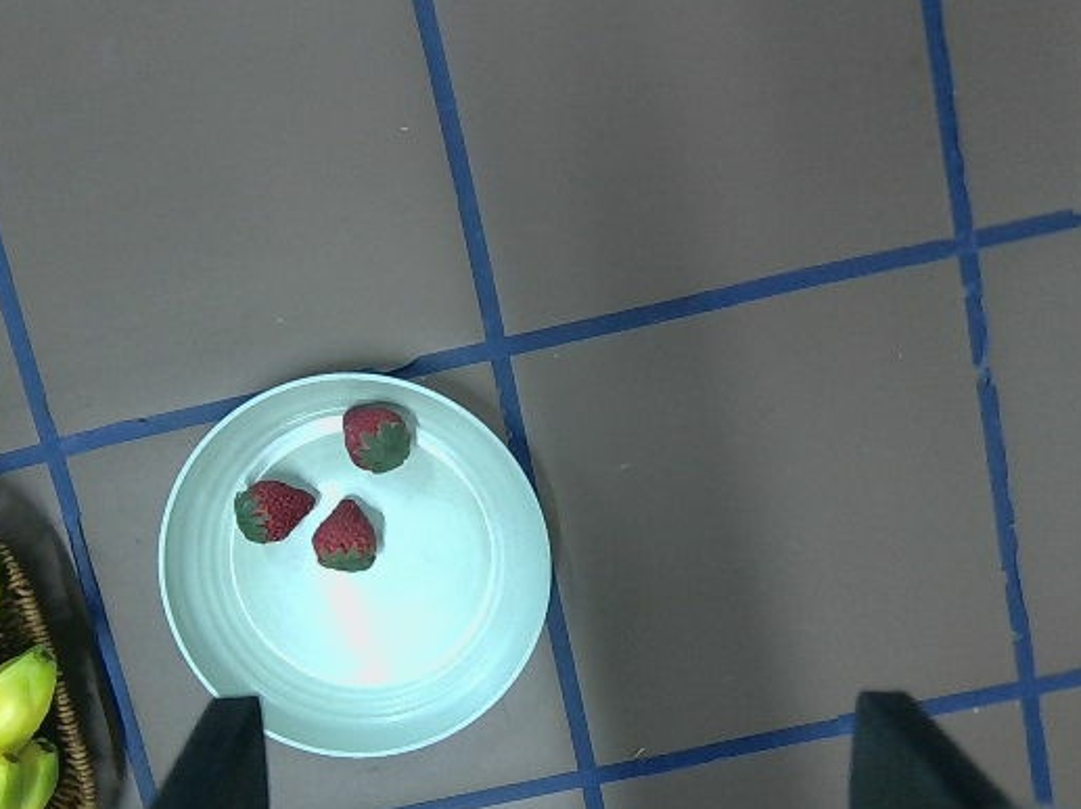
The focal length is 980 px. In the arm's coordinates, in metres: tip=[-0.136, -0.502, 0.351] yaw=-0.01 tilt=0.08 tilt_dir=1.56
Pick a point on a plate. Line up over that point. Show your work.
Plate: pixel (410, 646)
Where the gripper would land: (526, 465)
Offset right in the image ≈ -0.062 m
Offset up in the image ≈ -0.094 m
Image right, in the arm's axes = (cos(yaw), sin(yaw)) = (cos(-0.01), sin(-0.01)) = (1.000, -0.010)
Image up, in the arm's axes = (-sin(yaw), cos(yaw)) = (0.010, 1.000)
Move = offset right * image right + offset up * image up = -0.062 * (1.000, -0.010) + (-0.094) * (0.010, 1.000) = (-0.063, -0.093) m
Target = tip + move = (-0.136, -0.502) + (-0.063, -0.093) = (-0.199, -0.595) m
Distance to move = sqrt((-0.063)^2 + (-0.093)^2) = 0.112 m
Lined up to begin with (within 0.02 m)? 0.112 >= 0.02, so no
